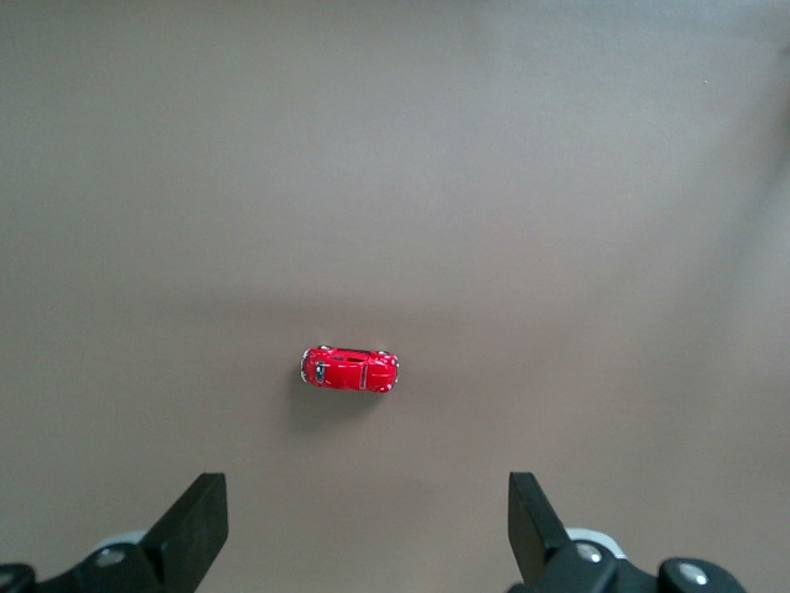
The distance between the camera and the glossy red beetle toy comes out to 53.5 cm.
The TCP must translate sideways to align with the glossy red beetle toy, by 6.7 cm left.
